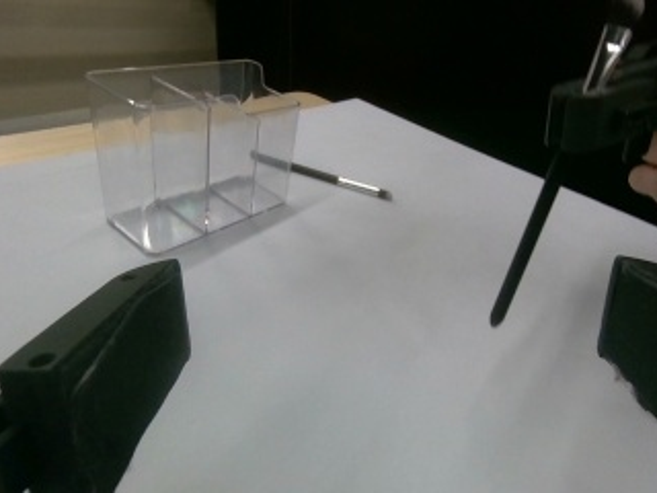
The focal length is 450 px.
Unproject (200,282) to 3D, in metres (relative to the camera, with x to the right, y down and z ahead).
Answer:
(-0.079, 0.022, 0.280)

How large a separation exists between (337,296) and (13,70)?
139.8 cm

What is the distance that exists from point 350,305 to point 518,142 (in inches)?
26.88

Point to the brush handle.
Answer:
(528, 241)

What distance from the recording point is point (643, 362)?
0.246ft

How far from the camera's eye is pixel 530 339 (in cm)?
28.8

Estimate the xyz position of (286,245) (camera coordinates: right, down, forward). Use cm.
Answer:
(-3.0, -0.1, 32.8)

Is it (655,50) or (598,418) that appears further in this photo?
(598,418)

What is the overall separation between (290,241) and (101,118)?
14.3 cm

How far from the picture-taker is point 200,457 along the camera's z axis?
0.630ft

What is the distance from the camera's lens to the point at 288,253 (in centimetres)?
32.0

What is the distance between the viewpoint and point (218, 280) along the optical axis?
284 millimetres

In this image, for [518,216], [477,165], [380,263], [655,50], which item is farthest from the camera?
[477,165]

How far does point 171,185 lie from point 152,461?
0.154 m

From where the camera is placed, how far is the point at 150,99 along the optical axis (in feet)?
0.949

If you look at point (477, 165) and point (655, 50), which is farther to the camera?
point (477, 165)

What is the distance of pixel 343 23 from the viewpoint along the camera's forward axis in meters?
1.107

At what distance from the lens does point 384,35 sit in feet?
3.342
